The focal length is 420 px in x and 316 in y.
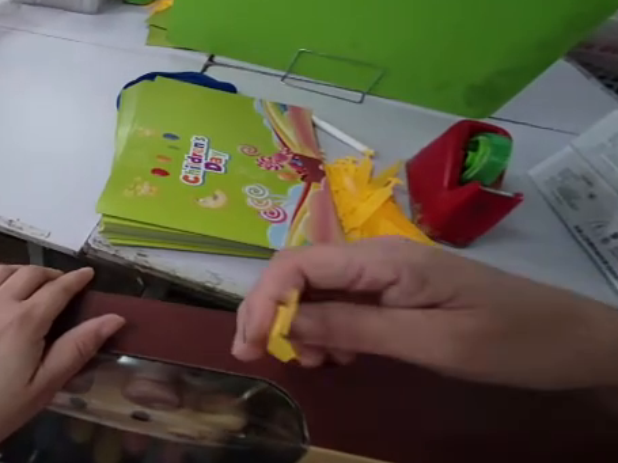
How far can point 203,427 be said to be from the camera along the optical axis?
32.6 cm

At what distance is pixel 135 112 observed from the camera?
57.9 cm

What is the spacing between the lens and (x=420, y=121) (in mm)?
813

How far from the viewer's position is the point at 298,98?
2.503 feet

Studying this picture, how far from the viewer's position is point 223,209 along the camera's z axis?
0.515 m

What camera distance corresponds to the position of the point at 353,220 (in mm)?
589

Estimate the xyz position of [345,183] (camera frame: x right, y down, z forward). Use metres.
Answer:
(0.049, -0.081, 0.636)

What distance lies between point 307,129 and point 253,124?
8.6 cm

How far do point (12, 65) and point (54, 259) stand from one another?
46.4 cm

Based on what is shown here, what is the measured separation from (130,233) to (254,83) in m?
0.473

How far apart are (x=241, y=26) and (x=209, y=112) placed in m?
0.271

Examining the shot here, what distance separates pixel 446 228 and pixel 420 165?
13.4cm

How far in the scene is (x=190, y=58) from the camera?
768mm

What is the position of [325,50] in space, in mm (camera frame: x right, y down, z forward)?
(54, -418, 781)

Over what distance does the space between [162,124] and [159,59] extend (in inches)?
11.33

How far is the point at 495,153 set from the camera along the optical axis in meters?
0.625

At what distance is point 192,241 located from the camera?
47.3 cm

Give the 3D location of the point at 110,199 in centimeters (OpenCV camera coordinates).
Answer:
(-20.4, -3.3, 45.7)
